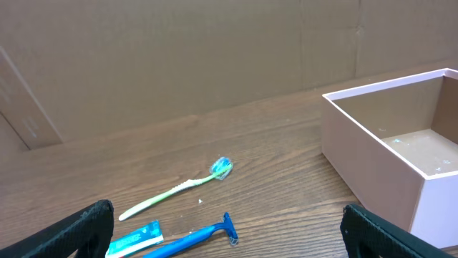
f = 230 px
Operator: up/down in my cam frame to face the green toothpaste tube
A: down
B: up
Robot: A
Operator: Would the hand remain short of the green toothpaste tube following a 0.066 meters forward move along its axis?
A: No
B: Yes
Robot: B
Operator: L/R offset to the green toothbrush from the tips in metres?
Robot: left: 0.013 meters
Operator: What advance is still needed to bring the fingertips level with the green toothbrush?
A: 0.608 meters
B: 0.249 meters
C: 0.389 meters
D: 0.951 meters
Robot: B
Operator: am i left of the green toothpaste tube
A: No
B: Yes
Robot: A
